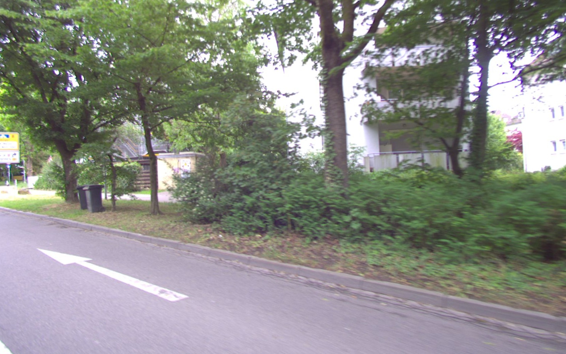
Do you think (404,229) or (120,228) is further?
(120,228)

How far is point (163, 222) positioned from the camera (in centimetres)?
1039

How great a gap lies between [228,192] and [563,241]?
6.23 metres

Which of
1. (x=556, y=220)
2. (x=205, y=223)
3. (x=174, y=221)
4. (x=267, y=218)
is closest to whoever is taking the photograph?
(x=556, y=220)

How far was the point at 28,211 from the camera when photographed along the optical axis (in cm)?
1455

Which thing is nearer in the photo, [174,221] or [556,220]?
[556,220]

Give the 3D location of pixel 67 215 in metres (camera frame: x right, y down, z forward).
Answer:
(-8.05, 1.40, 12.92)

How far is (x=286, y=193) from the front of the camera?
7304mm

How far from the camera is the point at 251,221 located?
7.23m

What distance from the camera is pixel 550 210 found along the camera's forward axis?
442 centimetres

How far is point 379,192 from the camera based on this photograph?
6.09 m

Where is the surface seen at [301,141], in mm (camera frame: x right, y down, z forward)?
(391, -760, 7896)

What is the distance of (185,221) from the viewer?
9804mm

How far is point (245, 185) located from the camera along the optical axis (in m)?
7.44

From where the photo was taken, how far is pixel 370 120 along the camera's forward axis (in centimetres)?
1964

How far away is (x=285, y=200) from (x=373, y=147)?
14116mm

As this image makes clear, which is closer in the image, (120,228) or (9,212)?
(120,228)

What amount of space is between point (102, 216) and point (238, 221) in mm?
6568

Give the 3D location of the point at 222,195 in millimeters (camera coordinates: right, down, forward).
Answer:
(-1362, 408, 7956)

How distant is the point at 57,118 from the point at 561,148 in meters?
36.0

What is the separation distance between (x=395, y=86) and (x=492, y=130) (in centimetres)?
187

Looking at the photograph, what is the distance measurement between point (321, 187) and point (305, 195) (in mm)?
408

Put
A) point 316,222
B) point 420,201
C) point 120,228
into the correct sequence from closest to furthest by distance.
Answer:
point 420,201
point 316,222
point 120,228
